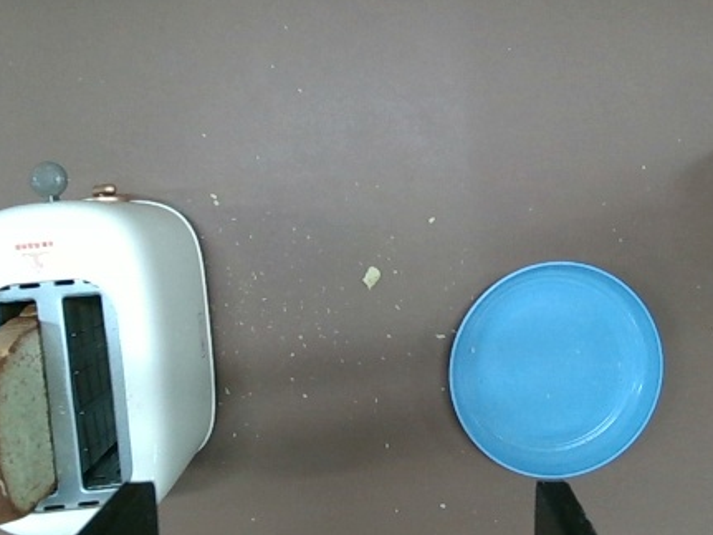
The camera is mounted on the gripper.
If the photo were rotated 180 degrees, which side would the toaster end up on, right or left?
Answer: right
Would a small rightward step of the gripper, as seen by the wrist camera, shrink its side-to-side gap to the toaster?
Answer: no
